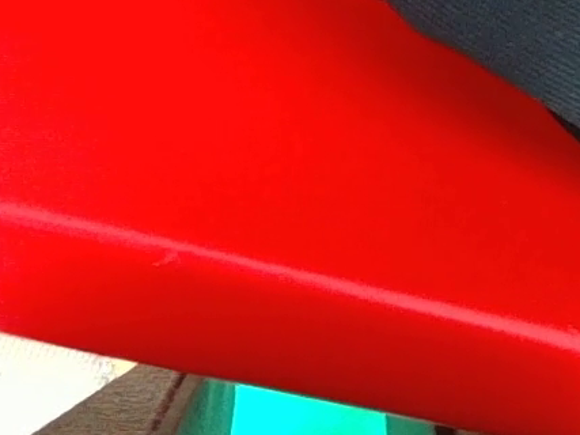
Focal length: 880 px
What's the depth to point 299,36? Use a full sentence.

Point 299,36 appears at a camera distance of 10.0 cm.

What depth does the camera see point 175,131 at? Use a full sentence.

Along the camera's viewing axis, point 175,131 is 8.1 cm out.

Estimate depth: point 504,199. Use a full sentence.

The distance between the lens and point 504,199 is 8.6 cm.

Which lies at the greater depth: point 568,332 or point 573,166? Use a full sentence.

Given point 568,332 and point 573,166, the farther one from the lens is point 573,166.

